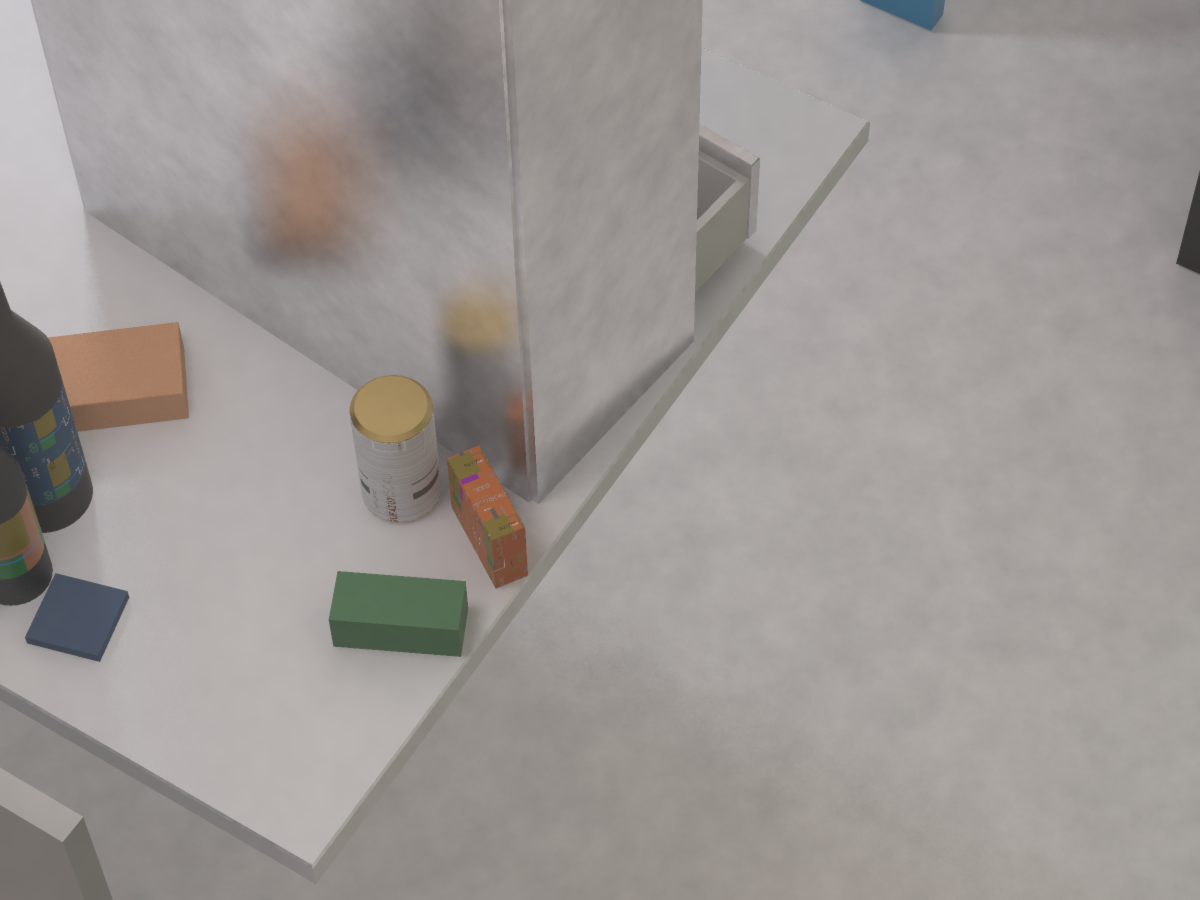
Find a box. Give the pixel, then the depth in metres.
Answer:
(487, 516), 2.186 metres

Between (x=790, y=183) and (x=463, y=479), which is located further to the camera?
(x=790, y=183)

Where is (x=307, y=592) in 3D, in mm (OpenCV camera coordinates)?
(-236, 115, 2233)

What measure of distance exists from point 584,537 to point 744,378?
294 mm

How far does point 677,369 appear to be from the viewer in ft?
7.732

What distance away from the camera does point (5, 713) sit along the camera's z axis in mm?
3051

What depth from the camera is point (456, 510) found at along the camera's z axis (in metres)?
2.263

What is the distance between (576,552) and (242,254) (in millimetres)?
936

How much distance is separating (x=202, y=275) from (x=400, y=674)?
16.92 inches

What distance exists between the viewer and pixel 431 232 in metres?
2.073

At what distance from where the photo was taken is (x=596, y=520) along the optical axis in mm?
3188

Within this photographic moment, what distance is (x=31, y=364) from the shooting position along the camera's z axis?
2.115 metres

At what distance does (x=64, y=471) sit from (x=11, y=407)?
0.109 m

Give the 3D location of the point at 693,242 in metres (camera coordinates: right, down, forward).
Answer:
(0.076, -0.169, 2.258)

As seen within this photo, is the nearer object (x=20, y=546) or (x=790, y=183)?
(x=20, y=546)

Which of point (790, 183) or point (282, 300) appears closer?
point (282, 300)

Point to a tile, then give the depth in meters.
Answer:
[77,617], 2.211 meters

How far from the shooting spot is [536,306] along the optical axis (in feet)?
6.806

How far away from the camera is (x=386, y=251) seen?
2141 mm
